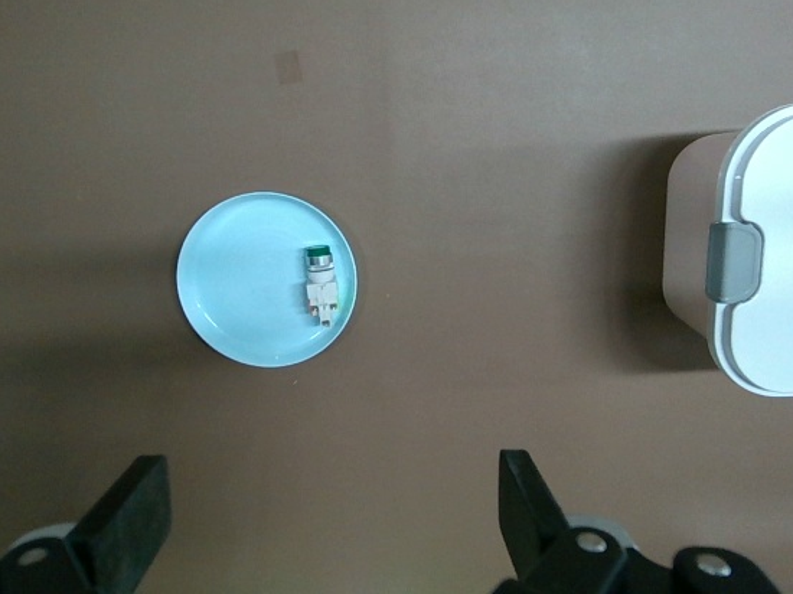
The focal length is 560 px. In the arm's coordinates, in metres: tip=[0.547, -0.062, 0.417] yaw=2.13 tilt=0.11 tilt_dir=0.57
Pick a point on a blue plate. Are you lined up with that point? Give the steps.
Blue plate: at (241, 276)
Where the gripper would land: (361, 233)
Gap right in the picture ≈ -0.126 m
Gap up in the picture ≈ -0.041 m
Picture right, in the arm's axes = (cos(yaw), sin(yaw)) = (cos(2.13), sin(2.13)) = (-0.531, 0.848)
Picture up, in the arm's axes = (-sin(yaw), cos(yaw)) = (-0.848, -0.531)
Move = gap right × picture right + gap up × picture up = -0.126 × (-0.531, 0.848) + (-0.041) × (-0.848, -0.531) = (0.102, -0.085) m
Goal = tip + move = (0.547, -0.062) + (0.102, -0.085) = (0.649, -0.147) m
Distance to move = √(0.102² + (-0.085)²) = 0.133 m
Lined up (within 0.02 m)? 0.133 ≥ 0.02, so no
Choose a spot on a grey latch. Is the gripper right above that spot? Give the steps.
Grey latch: at (734, 244)
Where the gripper would land: (361, 233)
Gap right in the picture ≈ 0.294 m
Gap up in the picture ≈ 0.010 m
Picture right, in the arm's axes = (cos(yaw), sin(yaw)) = (cos(2.13), sin(2.13)) = (-0.531, 0.848)
Picture up, in the arm's axes = (-sin(yaw), cos(yaw)) = (-0.848, -0.531)
Move = gap right × picture right + gap up × picture up = 0.294 × (-0.531, 0.848) + 0.010 × (-0.848, -0.531) = (-0.165, 0.244) m
Goal = tip + move = (0.547, -0.062) + (-0.165, 0.244) = (0.382, 0.182) m
Distance to move = √((-0.165)² + 0.244²) = 0.295 m
Lined up (within 0.02 m)? 0.295 ≥ 0.02, so no
